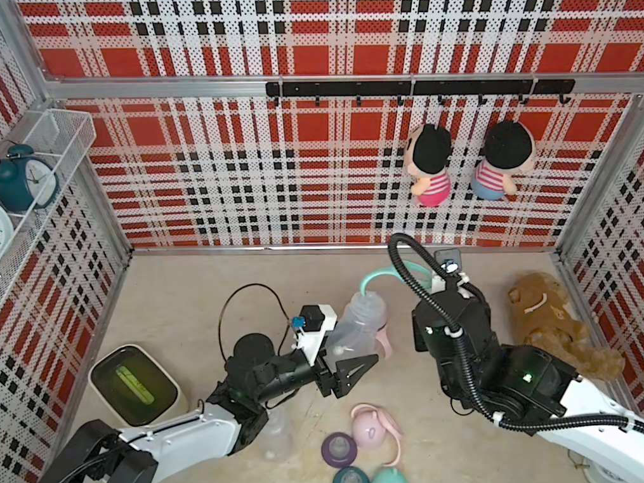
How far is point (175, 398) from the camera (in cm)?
89.6
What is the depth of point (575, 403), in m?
0.461
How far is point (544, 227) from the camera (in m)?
1.232
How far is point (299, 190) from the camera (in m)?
1.155
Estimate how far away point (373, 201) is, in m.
1.192
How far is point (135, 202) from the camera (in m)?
1.166
